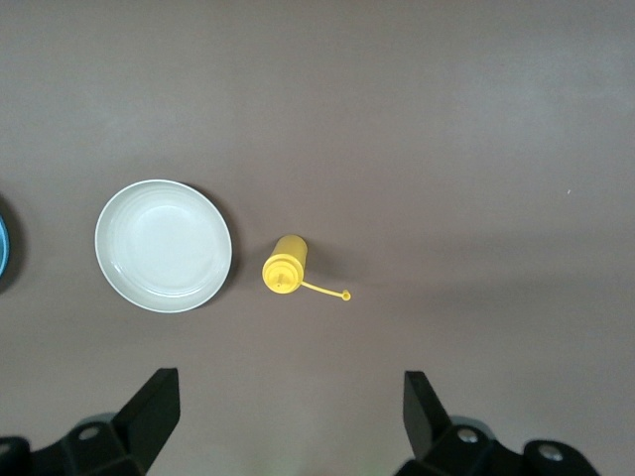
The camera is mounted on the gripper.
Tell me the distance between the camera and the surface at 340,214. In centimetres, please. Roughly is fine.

57 cm

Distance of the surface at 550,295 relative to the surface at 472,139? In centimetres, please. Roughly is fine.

27 cm

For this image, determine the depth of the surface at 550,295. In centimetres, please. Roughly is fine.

59 cm

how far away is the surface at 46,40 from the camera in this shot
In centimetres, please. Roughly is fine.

52 cm

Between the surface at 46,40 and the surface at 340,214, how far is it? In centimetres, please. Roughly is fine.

47 cm

